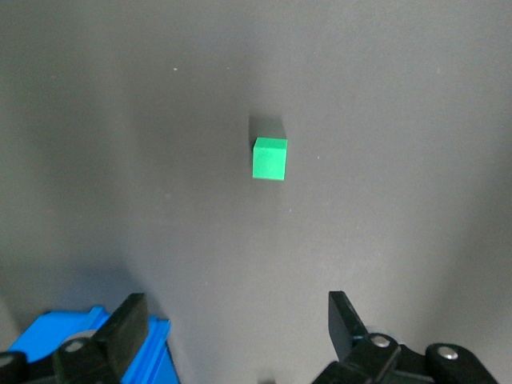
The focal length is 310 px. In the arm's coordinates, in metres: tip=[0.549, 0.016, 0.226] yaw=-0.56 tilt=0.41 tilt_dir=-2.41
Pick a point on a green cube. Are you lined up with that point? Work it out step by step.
Green cube: pixel (270, 159)
Going straight down, the gripper lands at: (269, 166)
Gap right in the picture ≈ 0.001 m
Gap up in the picture ≈ 0.008 m
Picture right, in the arm's axes = (cos(yaw), sin(yaw)) = (cos(-0.56), sin(-0.56)) = (0.847, -0.531)
Picture up, in the arm's axes = (-sin(yaw), cos(yaw)) = (0.531, 0.847)
Move = gap right × picture right + gap up × picture up = 0.001 × (0.847, -0.531) + 0.008 × (0.531, 0.847) = (0.005, 0.006) m
New position = tip + move = (0.549, 0.016) + (0.005, 0.006) = (0.554, 0.022) m
Distance to move = √(0.005² + 0.006²) = 0.008 m
Lined up (within 0.02 m)? 0.008 < 0.02, so yes
